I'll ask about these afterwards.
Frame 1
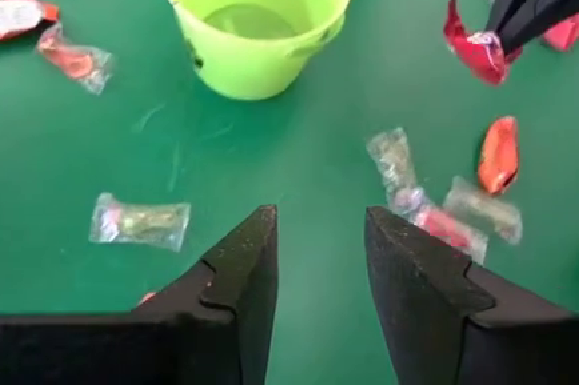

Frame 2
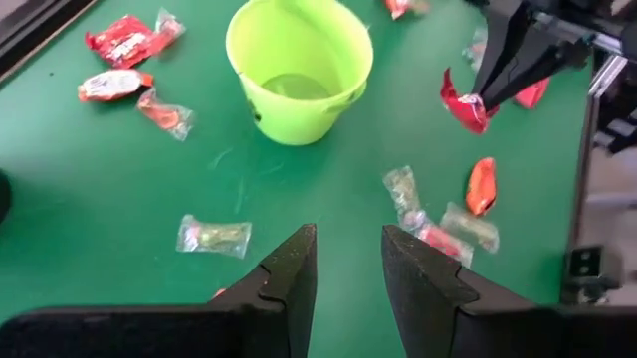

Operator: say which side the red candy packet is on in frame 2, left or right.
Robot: Right.
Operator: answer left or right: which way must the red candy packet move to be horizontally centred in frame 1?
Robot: Left.
